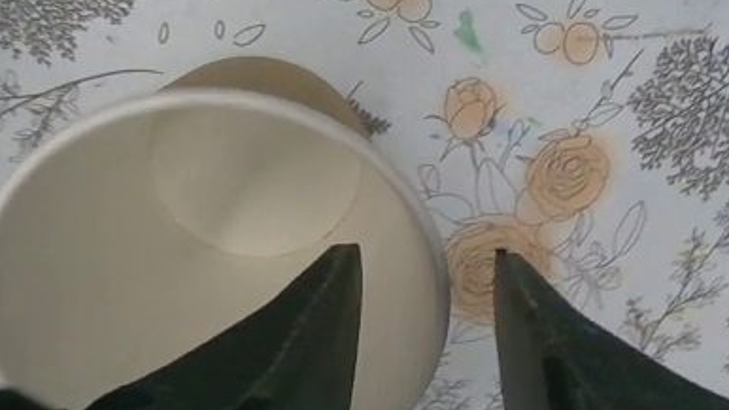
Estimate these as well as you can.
Measured from the camera, the cup is 8.5 inches away.
In this image, the cup sits on the gripper's left.
